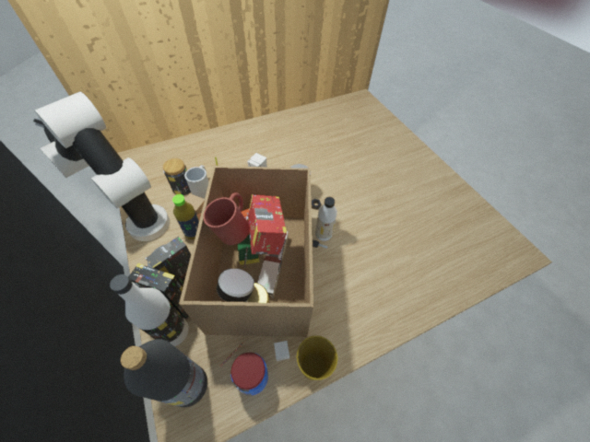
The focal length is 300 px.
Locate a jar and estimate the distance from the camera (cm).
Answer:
[249, 373], 62.1 cm

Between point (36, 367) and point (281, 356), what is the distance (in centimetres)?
62.5

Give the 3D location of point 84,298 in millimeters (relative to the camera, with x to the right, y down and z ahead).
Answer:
(-788, 292, 1115)

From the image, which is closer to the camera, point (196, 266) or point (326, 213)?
point (196, 266)

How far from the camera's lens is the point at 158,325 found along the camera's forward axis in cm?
61.6

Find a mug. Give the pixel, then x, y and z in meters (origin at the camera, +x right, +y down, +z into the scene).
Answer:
(222, 215), at (-0.184, -0.015, 0.759)

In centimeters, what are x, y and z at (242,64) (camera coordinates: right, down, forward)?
(-19.0, -57.1, 108.8)

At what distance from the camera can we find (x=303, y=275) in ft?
2.798

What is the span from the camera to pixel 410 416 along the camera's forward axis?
50.90 inches

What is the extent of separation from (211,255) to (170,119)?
639 millimetres

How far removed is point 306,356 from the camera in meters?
0.727

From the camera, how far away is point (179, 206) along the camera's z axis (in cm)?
80.9

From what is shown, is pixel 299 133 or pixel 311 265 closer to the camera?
pixel 311 265

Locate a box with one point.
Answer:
[266, 225]

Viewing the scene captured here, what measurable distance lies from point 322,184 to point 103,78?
2.544ft

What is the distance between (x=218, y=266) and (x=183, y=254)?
5.93 inches

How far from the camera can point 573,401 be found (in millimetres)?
1340

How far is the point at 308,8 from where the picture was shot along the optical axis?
1.039 m

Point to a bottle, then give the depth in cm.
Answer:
[163, 374], 47.6 cm

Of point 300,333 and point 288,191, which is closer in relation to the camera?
point 300,333

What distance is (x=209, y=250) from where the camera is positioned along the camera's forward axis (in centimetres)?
76.0
